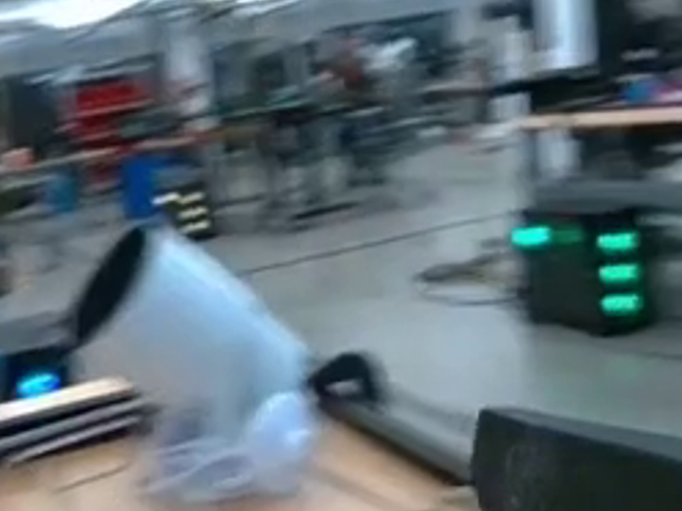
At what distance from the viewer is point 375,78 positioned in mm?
5724

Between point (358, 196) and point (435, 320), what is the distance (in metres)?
1.972

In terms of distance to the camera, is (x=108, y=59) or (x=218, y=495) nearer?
(x=218, y=495)

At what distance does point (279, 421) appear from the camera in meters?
0.607

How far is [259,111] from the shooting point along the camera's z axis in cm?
565.9

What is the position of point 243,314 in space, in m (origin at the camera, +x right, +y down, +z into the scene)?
(-0.069, 0.041, 0.621)

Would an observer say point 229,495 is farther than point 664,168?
No

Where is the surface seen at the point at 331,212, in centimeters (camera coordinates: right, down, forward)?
(-8.6, -27.3, 596.2)

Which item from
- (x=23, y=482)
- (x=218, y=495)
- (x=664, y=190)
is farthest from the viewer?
(x=664, y=190)

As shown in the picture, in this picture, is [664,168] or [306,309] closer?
[664,168]

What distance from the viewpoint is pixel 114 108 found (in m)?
5.329

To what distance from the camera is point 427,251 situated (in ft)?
17.451

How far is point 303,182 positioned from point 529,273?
2.296 meters

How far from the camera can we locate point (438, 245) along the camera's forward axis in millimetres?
5339

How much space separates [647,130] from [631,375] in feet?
3.180

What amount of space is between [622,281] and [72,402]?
308.6cm

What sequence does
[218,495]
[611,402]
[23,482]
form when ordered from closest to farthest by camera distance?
[218,495] → [23,482] → [611,402]

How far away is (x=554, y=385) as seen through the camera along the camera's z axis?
3219mm

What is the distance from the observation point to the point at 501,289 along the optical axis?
446.5 cm

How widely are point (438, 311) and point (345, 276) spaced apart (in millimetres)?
999

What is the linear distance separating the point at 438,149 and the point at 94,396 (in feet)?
16.710

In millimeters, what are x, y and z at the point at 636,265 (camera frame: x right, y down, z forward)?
(1060, 43, 3613)

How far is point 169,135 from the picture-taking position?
549.4 cm
